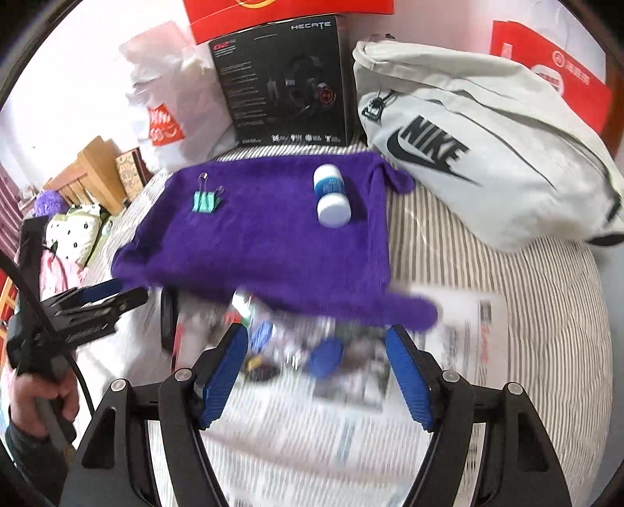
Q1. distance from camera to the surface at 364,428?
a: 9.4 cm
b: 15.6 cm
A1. b: 15.6 cm

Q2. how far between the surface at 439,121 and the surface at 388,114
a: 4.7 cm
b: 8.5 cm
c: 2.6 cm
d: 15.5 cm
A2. b: 8.5 cm

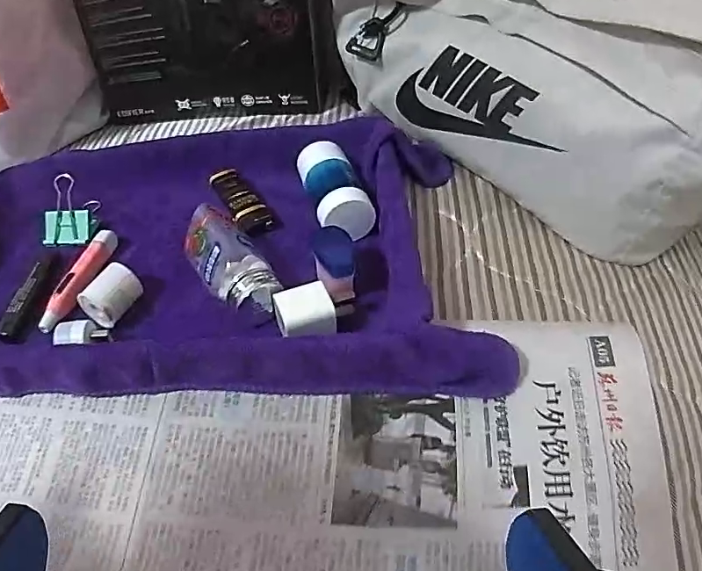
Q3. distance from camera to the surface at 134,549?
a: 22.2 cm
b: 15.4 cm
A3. a: 22.2 cm

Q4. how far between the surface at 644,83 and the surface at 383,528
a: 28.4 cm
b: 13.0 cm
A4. a: 28.4 cm

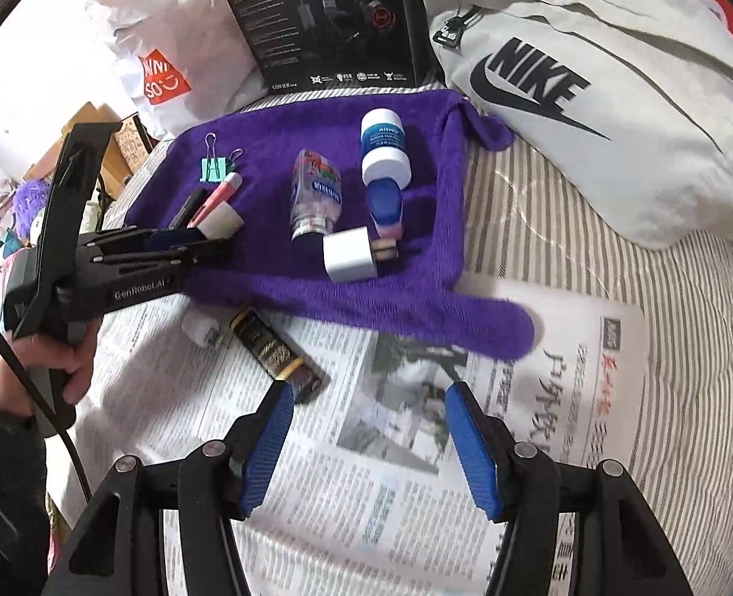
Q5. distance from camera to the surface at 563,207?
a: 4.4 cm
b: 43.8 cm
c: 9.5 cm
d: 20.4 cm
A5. d: 20.4 cm

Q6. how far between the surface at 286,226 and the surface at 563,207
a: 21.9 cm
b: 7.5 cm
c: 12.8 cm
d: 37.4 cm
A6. a: 21.9 cm

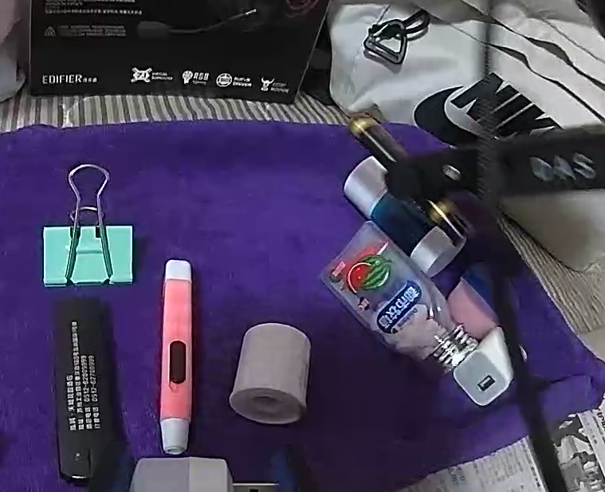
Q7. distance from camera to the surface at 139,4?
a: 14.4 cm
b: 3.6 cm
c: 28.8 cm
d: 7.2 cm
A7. c: 28.8 cm

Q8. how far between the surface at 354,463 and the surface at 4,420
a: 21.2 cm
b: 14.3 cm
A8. b: 14.3 cm

